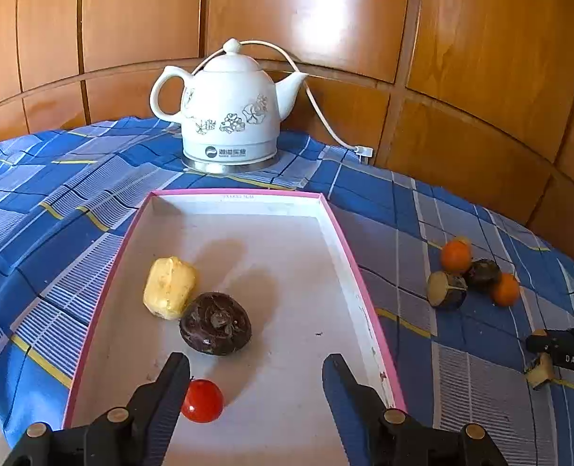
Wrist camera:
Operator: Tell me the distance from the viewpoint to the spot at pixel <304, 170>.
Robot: approx. 17.5 inches
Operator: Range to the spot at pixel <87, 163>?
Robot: approx. 16.5 inches
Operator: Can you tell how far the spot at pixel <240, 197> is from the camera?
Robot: approx. 12.0 inches
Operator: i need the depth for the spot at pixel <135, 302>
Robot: approx. 7.8 inches
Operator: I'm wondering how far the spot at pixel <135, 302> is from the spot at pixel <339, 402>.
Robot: approx. 6.9 inches
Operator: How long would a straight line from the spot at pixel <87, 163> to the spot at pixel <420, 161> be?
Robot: approx. 24.5 inches
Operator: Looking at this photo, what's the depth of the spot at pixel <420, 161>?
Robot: approx. 20.6 inches
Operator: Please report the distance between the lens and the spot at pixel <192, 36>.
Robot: approx. 19.1 inches
